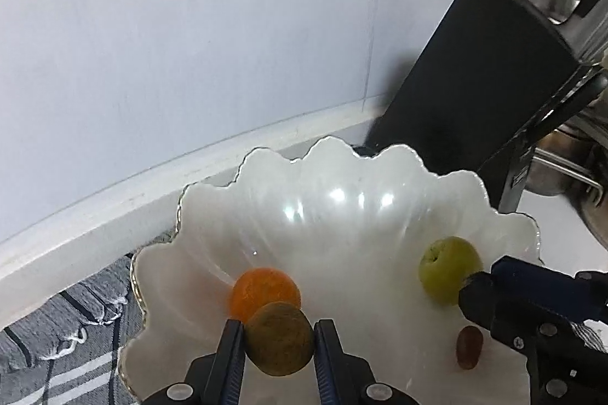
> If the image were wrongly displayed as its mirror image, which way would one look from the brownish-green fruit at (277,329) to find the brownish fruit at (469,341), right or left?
left
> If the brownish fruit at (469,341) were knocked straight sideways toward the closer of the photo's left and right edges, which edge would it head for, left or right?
right
